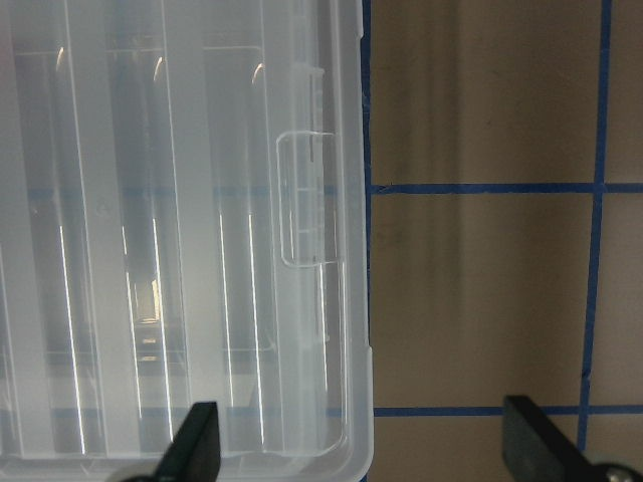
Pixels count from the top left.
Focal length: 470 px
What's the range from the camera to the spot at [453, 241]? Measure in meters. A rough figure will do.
0.48 meters.
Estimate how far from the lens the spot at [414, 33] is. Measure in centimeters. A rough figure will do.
46 centimeters.
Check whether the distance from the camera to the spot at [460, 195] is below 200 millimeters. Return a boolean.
False
